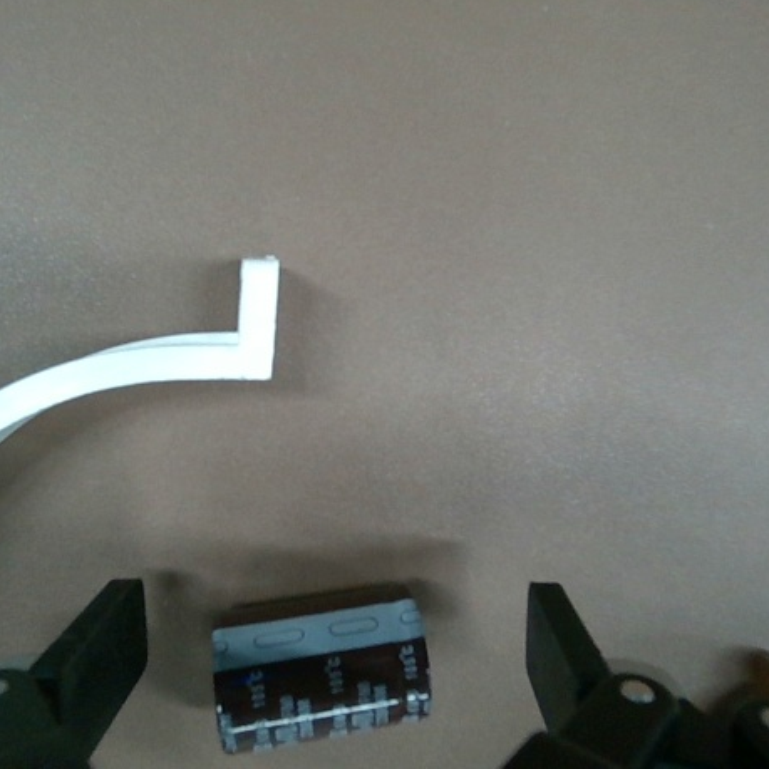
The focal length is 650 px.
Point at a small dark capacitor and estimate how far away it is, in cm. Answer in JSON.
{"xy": [320, 672], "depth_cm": 13.5}
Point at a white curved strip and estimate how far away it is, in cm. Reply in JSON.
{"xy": [54, 384], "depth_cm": 12.7}
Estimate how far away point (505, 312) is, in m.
0.166
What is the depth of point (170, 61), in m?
0.150
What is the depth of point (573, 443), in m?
0.170
